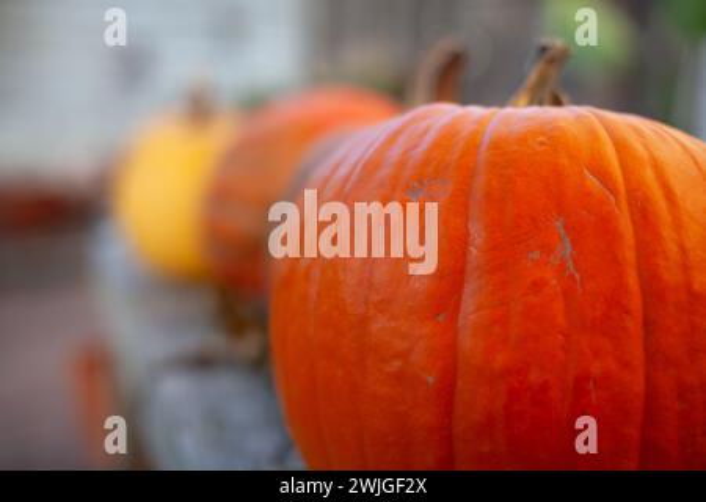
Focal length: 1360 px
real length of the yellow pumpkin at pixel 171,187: 22 centimetres
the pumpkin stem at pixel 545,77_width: 3 centimetres
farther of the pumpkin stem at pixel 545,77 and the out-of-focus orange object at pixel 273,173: the out-of-focus orange object
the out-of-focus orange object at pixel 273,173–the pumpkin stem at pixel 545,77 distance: 42 centimetres
